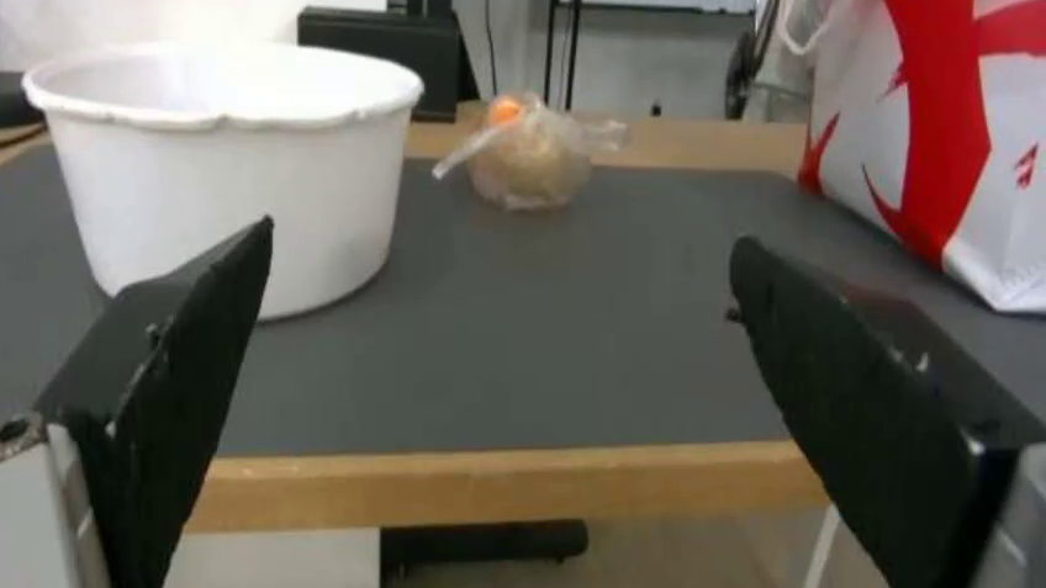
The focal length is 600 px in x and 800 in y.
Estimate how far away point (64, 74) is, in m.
0.361
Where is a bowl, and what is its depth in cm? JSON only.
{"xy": [226, 167], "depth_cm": 28.5}
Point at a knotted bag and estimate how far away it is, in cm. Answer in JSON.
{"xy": [528, 152], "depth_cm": 47.6}
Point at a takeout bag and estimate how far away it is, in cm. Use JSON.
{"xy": [936, 44], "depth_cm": 41.9}
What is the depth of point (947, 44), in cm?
41.2
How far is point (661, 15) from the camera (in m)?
3.201
